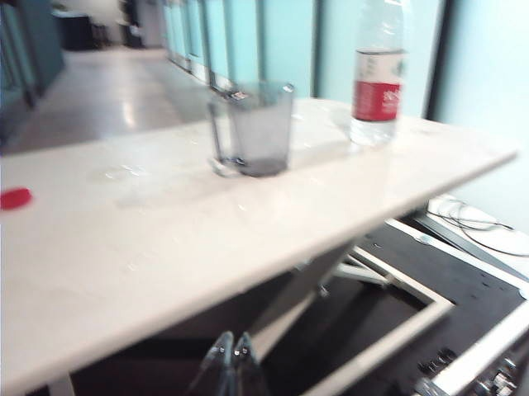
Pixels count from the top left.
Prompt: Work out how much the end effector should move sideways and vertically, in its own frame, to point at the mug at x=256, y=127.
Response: 1.1 centimeters to the left; 5.7 centimeters down

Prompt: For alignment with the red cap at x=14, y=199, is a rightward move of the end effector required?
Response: No

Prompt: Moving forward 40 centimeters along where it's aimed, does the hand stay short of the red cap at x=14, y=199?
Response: No

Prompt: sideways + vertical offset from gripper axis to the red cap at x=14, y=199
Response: 27.1 centimeters to the left; 11.8 centimeters down

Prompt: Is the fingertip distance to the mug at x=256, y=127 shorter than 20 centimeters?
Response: No

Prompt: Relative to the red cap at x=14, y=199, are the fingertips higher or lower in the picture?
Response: Lower

